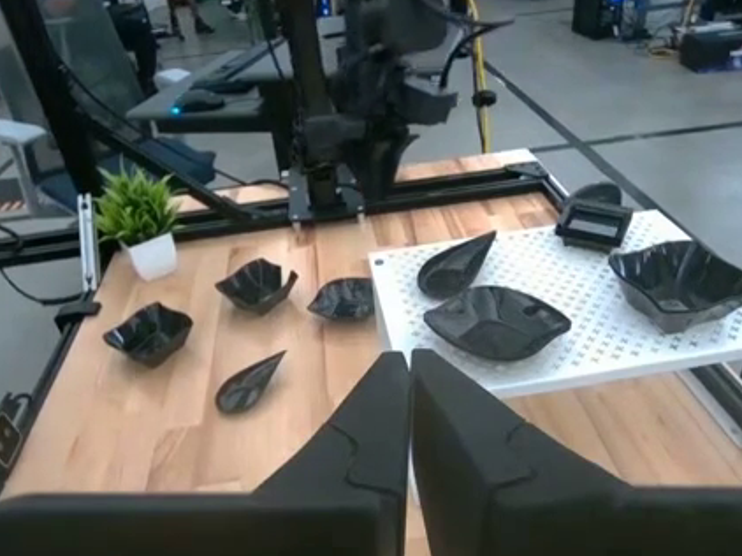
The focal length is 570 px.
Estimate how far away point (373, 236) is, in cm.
89.2
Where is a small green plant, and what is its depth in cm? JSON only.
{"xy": [136, 219], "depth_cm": 78.7}
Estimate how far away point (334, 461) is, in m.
0.064
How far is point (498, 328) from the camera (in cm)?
44.0
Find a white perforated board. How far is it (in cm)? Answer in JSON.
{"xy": [612, 349], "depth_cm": 44.6}
